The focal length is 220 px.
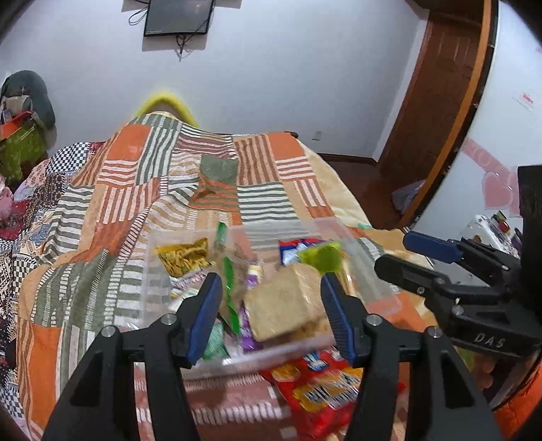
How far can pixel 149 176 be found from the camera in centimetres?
48.9

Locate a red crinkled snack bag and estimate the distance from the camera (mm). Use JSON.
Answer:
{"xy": [321, 386], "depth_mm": 136}

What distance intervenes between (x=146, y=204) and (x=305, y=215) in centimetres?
37.3

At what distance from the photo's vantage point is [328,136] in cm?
188.4

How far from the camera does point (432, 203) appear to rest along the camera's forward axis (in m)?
1.108

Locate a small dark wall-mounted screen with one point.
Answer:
(179, 15)

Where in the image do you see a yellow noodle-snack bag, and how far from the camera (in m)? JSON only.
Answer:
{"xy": [181, 258], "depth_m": 0.239}

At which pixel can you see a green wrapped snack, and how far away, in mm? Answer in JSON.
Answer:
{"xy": [229, 286], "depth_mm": 190}

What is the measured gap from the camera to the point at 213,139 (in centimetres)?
74.0

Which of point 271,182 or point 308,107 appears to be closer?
point 271,182

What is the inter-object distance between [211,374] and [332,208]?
1.543ft

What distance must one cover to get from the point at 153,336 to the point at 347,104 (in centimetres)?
207.5

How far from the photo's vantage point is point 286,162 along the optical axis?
65.4 centimetres

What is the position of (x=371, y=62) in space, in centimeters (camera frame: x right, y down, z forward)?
(87.8, -139.2, 140.1)

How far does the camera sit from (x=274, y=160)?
26.02 inches

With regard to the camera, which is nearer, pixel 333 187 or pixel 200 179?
pixel 200 179

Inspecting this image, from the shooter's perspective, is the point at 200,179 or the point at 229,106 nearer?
the point at 200,179

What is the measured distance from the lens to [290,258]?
0.274 m

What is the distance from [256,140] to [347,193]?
352 millimetres

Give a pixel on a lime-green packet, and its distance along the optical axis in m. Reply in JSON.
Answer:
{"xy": [326, 256], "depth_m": 0.228}

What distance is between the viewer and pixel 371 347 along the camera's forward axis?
0.062 metres

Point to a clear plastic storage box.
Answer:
[373,277]

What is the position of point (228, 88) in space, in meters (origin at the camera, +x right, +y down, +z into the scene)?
(-0.293, -0.908, 1.291)
